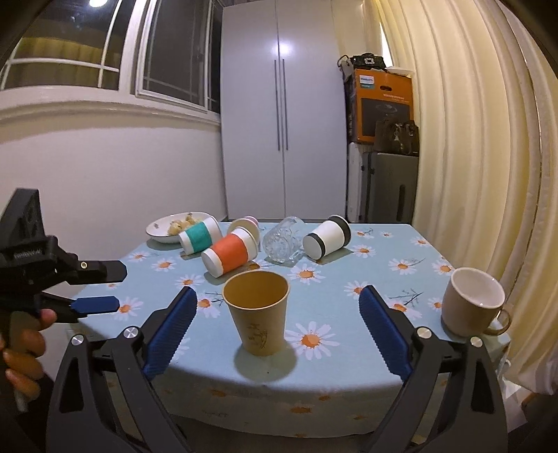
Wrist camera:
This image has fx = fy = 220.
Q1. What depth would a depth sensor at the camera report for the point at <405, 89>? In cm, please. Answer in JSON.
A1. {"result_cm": 101.5}

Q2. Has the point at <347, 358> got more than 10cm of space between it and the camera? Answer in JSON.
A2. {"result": true}

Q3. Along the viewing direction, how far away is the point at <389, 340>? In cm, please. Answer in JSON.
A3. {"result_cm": 7.4}

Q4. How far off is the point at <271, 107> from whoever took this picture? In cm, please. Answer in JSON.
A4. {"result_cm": 147.7}

